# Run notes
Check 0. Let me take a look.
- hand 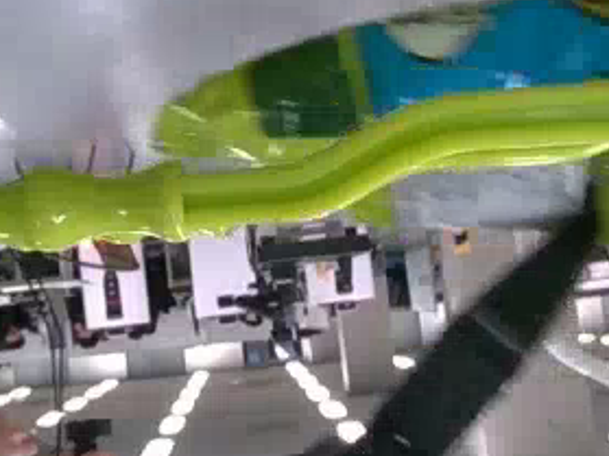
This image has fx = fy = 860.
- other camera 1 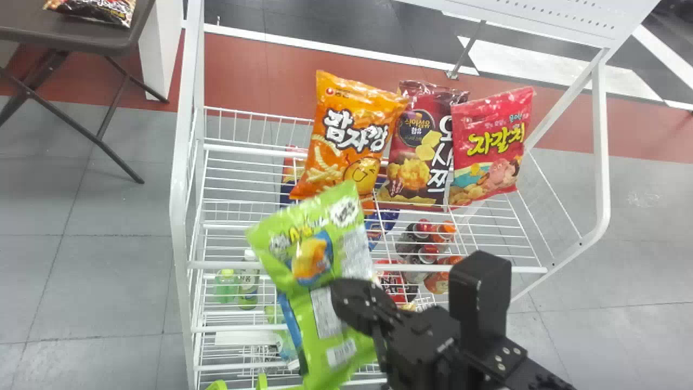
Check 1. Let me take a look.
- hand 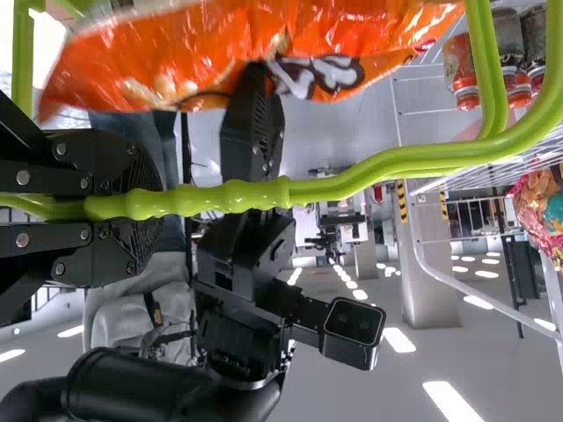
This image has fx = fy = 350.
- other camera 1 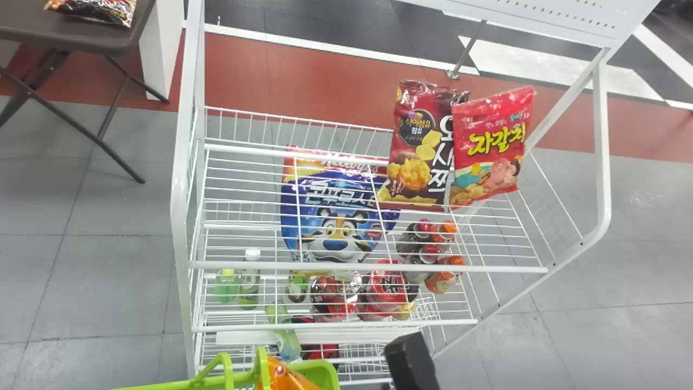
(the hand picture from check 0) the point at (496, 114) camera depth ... 173 millimeters
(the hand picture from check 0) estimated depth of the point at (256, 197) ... 150 millimeters
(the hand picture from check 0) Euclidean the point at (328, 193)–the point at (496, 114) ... 37 millimeters
